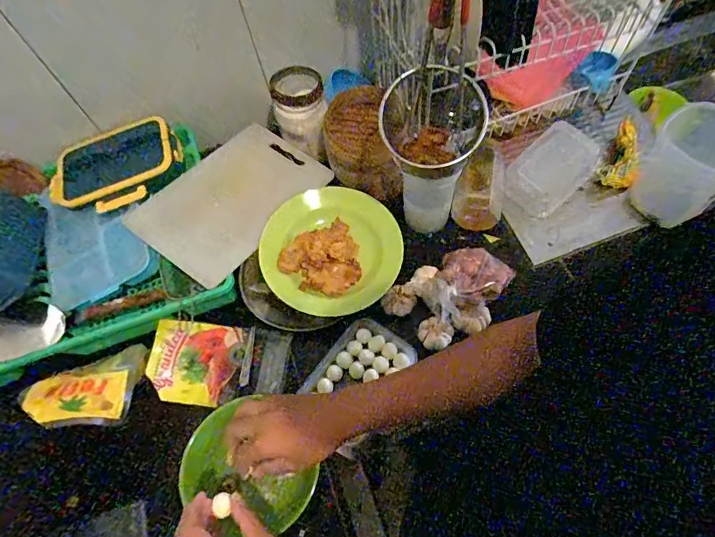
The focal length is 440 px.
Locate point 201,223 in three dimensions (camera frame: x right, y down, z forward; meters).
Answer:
(-0.254, -0.073, 0.755)

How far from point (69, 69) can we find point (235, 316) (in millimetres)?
456

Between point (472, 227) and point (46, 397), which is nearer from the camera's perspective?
point (46, 397)

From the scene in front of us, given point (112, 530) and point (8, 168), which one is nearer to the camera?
point (112, 530)

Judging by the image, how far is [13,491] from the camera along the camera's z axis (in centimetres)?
59.3

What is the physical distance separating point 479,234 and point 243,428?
0.49 metres

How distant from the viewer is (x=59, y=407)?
0.57 metres

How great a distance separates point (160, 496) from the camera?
60.7 cm

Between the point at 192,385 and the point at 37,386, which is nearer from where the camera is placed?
the point at 37,386

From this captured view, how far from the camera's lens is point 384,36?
0.77 meters

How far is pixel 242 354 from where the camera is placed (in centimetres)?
72.1

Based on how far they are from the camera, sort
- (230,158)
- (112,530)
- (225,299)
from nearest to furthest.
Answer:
(112,530) → (225,299) → (230,158)

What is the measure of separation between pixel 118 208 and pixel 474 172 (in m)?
0.59

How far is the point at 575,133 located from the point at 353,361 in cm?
58.6

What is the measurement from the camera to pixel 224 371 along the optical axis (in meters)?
0.71

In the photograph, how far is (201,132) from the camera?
0.85 m

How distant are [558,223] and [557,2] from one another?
0.38 metres

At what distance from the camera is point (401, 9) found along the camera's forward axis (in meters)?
0.70

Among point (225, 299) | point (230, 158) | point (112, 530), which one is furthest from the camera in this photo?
point (230, 158)

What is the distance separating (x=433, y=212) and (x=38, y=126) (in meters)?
0.67

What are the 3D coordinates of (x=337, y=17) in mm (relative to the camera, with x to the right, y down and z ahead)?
(-32, -439, 782)

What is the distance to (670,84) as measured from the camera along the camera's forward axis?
96.3 centimetres

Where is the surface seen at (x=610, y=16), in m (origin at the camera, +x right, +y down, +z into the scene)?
(0.392, -0.389, 0.656)
